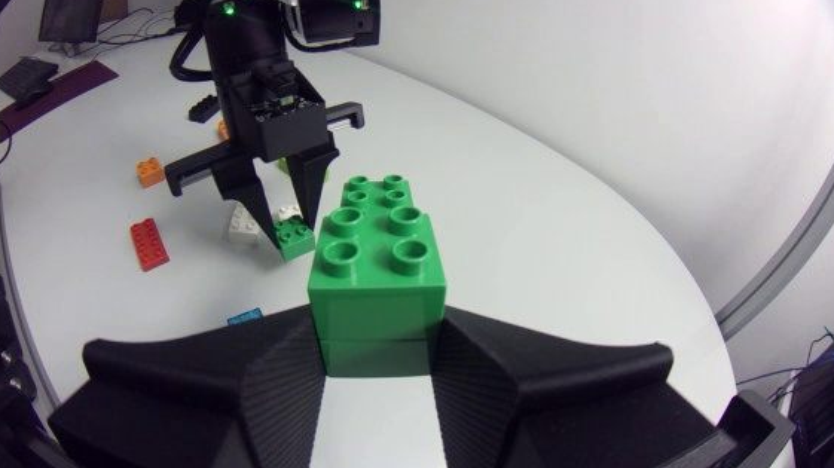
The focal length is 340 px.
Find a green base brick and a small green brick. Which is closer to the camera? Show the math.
Green base brick: at (356, 357), depth ~ 8.6 cm
Small green brick: at (296, 236), depth ~ 28.0 cm
Compare the depths: 8.6 < 28.0
Closer to the camera: green base brick
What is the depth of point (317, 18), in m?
0.180
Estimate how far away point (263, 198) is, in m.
0.239
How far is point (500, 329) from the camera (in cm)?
6.9
